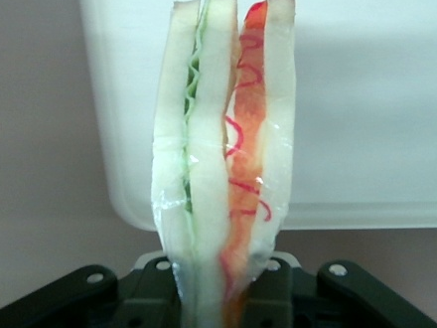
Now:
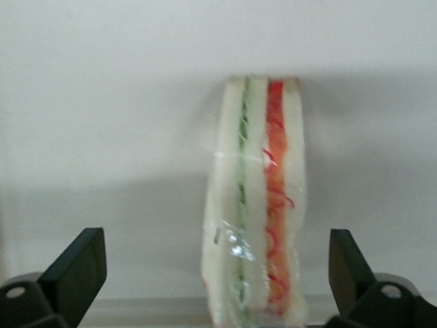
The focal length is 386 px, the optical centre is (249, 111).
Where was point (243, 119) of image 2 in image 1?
moved
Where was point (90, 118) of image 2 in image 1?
hidden
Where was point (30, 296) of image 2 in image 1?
on the gripper
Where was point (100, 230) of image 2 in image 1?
on the gripper
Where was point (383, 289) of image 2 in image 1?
on the gripper
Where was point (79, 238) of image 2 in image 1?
on the gripper
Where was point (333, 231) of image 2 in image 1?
on the gripper
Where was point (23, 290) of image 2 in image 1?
on the gripper
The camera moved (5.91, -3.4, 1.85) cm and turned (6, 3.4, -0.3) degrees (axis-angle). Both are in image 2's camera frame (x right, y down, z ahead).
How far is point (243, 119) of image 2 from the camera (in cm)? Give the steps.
Same point in image 1: it moved, so can't triangulate
Depth ≈ 22.0 cm
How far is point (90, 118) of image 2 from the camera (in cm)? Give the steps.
Same point in image 1: hidden, so can't triangulate
Depth ≈ 25.9 cm
